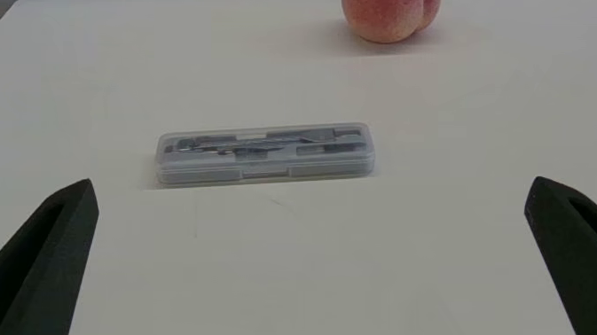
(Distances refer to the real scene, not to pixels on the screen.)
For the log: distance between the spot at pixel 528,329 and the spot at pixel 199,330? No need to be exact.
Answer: 142 millimetres
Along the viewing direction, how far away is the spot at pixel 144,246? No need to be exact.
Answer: 289 millimetres
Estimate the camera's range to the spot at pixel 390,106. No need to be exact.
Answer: 396 millimetres
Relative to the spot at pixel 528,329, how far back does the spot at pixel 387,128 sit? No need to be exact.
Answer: 131 millimetres
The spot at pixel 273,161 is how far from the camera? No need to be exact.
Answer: 328 millimetres
